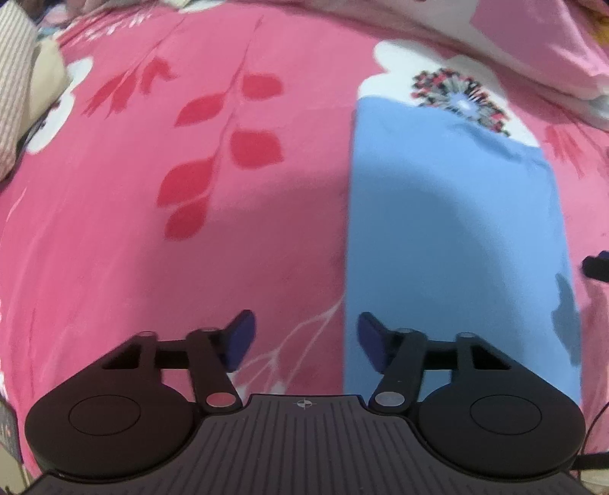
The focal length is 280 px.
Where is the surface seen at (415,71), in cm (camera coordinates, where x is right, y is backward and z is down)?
(12.4, -25.6, -20.5)

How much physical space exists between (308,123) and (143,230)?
6.35 inches

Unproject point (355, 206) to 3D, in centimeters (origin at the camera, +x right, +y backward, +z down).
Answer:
(3.5, -19.5, -3.2)

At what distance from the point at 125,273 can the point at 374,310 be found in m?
0.180

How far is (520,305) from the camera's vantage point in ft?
0.583

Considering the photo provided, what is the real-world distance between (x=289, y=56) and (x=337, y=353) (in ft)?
0.944

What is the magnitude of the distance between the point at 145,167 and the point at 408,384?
0.775ft

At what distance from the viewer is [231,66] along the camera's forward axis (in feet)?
0.794

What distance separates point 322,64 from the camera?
9.76 inches

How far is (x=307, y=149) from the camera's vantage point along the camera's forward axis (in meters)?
0.217

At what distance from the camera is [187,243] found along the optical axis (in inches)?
7.53

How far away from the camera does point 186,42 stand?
25.5 cm

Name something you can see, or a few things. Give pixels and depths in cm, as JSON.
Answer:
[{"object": "pink bed cover", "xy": [152, 248], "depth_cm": 18.7}]

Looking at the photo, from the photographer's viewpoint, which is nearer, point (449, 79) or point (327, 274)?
point (327, 274)

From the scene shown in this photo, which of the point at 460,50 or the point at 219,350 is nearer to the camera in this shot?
the point at 219,350

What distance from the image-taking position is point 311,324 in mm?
181

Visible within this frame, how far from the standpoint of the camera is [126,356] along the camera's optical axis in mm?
75

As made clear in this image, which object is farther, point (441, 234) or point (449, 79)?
point (449, 79)
